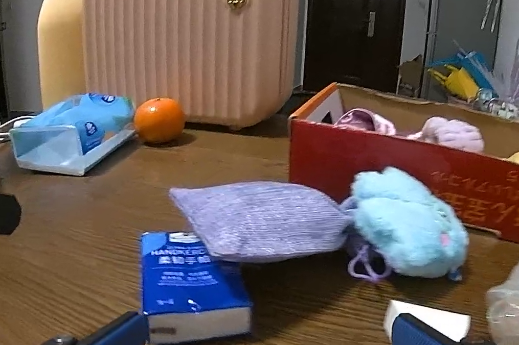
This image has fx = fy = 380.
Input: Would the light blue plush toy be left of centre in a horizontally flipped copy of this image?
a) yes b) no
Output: a
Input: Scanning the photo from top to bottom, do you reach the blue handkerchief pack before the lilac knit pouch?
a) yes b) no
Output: b
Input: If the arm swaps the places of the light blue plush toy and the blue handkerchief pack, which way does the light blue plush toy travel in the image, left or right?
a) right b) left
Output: b
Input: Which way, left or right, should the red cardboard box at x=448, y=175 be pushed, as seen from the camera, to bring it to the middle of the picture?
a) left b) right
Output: a
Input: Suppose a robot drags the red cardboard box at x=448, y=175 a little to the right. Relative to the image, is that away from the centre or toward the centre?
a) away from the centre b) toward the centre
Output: a
